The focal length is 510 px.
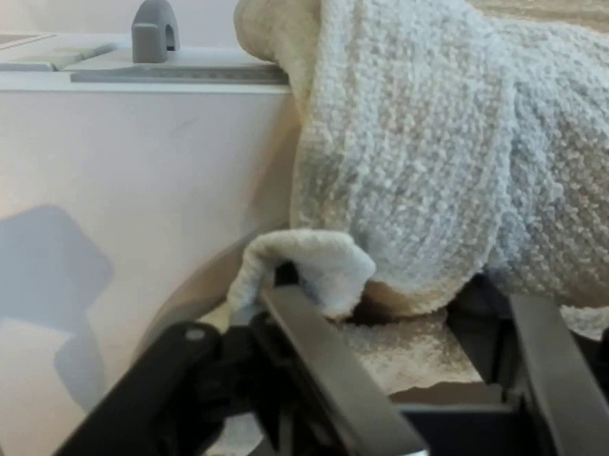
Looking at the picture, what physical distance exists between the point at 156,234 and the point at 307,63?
0.202ft

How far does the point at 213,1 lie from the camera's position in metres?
0.511

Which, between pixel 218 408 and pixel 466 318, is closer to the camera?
pixel 218 408

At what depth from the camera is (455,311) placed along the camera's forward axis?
161mm

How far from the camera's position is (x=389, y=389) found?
15.8cm

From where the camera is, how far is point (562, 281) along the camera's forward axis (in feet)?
0.480

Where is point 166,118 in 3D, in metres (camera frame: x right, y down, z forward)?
(-0.035, -0.028, 0.128)

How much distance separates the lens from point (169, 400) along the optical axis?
0.296 feet

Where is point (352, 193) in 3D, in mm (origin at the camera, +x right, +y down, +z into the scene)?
(12, -9, 126)

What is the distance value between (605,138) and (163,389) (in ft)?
0.405

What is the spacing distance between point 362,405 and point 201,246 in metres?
0.073

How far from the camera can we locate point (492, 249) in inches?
5.56

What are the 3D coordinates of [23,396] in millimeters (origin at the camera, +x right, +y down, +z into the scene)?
(-87, 52, 154)

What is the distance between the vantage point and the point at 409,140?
125 millimetres

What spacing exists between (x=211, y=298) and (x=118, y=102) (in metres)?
0.061

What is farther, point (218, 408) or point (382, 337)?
point (382, 337)

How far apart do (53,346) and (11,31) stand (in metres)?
0.468

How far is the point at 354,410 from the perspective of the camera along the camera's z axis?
0.084 meters

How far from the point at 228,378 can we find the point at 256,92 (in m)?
0.070

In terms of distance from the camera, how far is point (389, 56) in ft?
0.414
